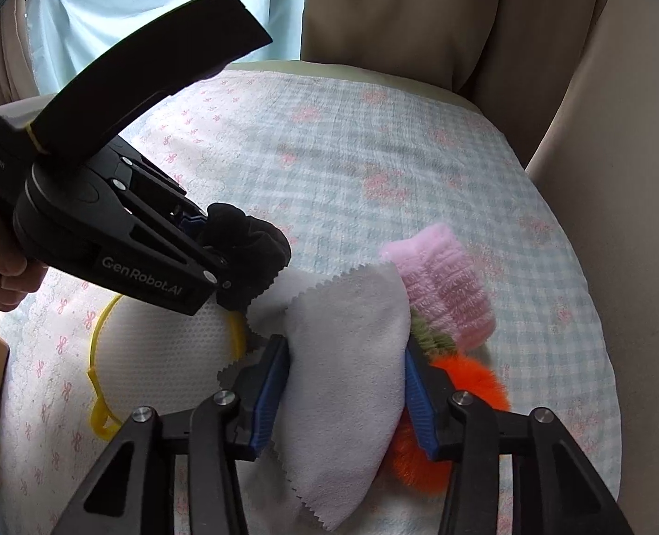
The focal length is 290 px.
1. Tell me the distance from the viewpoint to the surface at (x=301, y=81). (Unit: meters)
0.379 meters.
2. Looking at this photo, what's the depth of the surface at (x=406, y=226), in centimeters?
22.5 centimeters.
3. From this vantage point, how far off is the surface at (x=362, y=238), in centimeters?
21.5 centimeters.
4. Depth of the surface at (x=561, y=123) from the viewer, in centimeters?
38.0 centimeters.
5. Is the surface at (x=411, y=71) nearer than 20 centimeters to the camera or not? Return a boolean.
False
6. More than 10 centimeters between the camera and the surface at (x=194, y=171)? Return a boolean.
True
